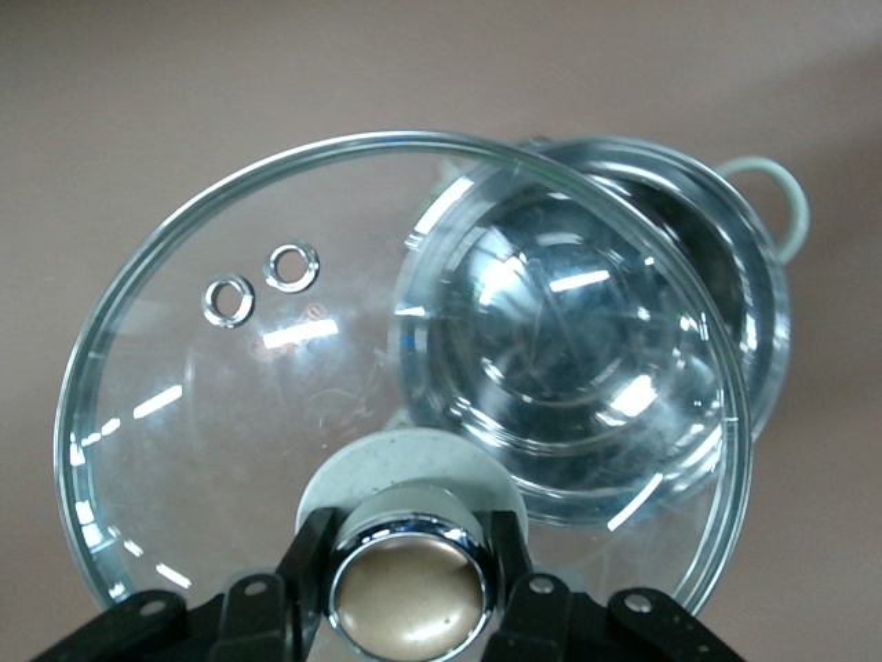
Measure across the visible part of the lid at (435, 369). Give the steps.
True span ≈ 22.8 cm
Edges: (70, 366), (738, 372)
Span in the image = √((738 − 70)² + (372 − 366)²) = 668 px
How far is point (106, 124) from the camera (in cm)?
42.2
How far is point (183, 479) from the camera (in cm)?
20.6
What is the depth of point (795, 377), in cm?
45.9
